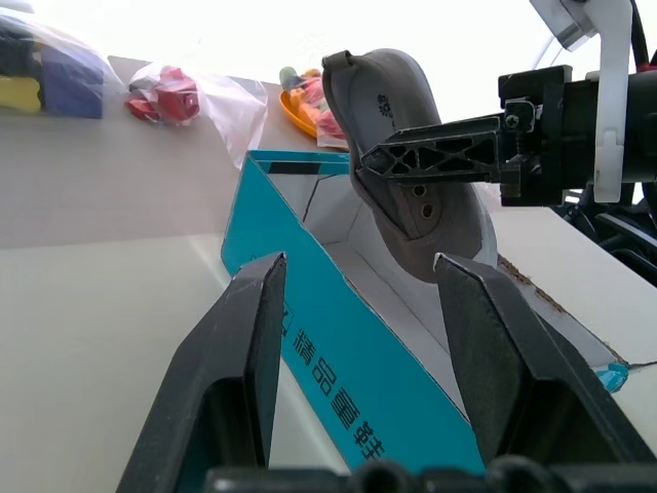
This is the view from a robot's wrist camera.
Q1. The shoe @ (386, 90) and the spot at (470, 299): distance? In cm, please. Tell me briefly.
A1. My estimate is 16.3 cm.

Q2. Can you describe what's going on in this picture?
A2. A black robot gripper holds a grey shoe over an open teal box on a pale table, with plastic bags and an orange dish of colourful items behind it.

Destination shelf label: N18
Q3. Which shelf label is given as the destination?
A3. The destination shelf label is N18.

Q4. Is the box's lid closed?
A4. No, it's open.

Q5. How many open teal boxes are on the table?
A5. There is one open teal box.

